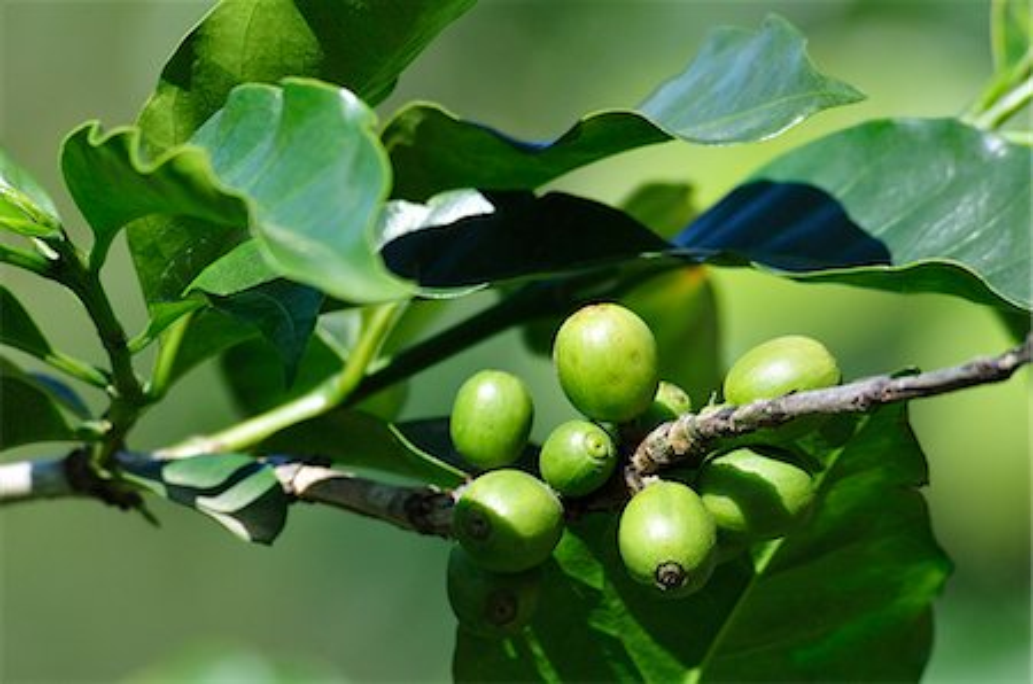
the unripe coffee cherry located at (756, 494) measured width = 10mm
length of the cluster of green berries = 50mm
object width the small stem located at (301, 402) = 3mm
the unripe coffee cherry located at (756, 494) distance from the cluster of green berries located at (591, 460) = 21mm
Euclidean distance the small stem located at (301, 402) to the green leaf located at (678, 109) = 79mm
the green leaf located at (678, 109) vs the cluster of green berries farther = The green leaf
